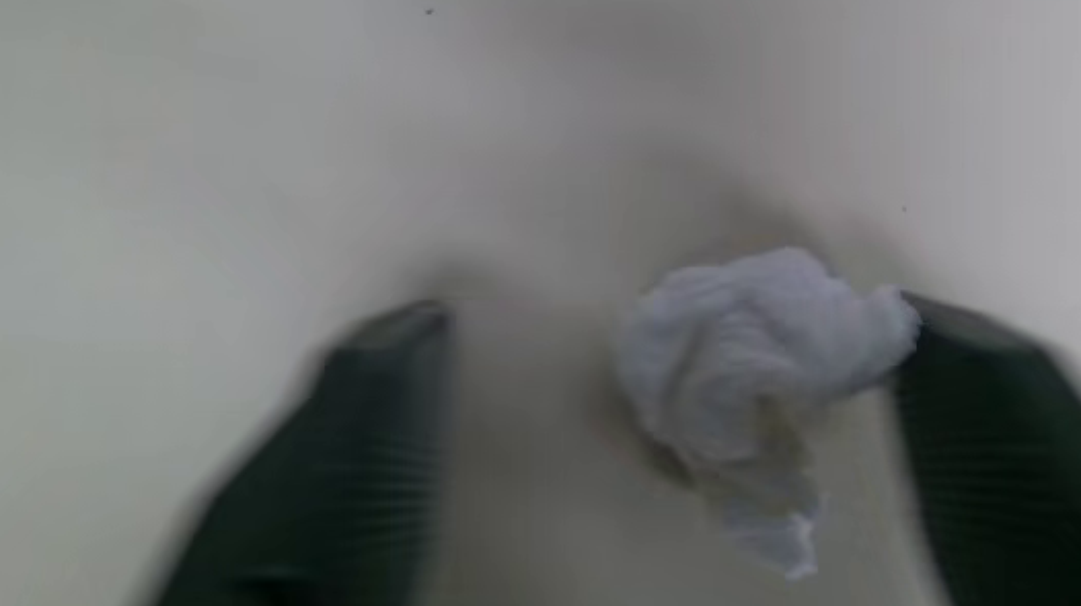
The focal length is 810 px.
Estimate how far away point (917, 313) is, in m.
0.088
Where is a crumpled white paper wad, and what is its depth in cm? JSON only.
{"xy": [751, 358], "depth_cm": 9.0}
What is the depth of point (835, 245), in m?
0.115
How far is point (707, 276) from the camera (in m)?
0.096
